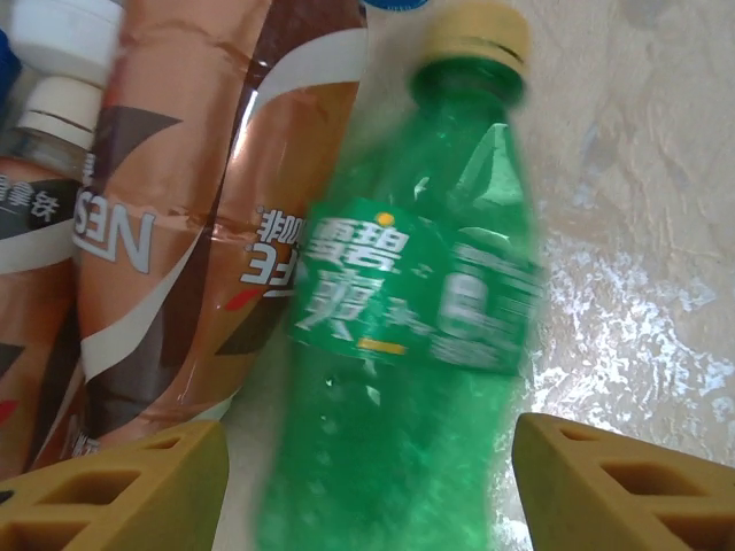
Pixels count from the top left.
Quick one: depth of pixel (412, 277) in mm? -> 91 mm
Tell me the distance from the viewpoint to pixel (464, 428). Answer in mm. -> 144 mm
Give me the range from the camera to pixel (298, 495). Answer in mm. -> 140 mm
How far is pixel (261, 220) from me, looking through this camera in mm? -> 99 mm
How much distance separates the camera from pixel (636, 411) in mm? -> 146 mm
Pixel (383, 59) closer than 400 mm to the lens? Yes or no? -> yes
